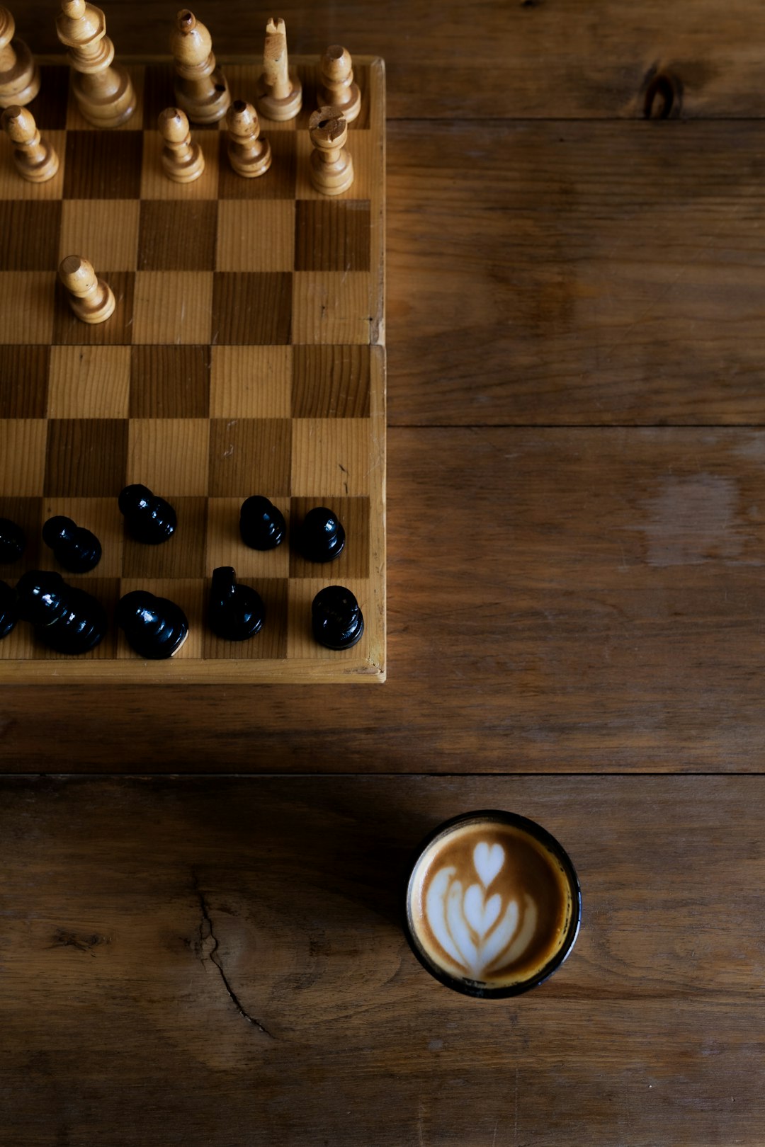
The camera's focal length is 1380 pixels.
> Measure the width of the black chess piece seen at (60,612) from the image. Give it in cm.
2.7 cm
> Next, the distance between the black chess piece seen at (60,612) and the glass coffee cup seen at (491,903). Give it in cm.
22.7 cm
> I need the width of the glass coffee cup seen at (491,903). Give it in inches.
3.2 in
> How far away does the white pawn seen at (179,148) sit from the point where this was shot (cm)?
63.4 cm
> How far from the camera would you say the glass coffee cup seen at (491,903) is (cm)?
61.3 cm
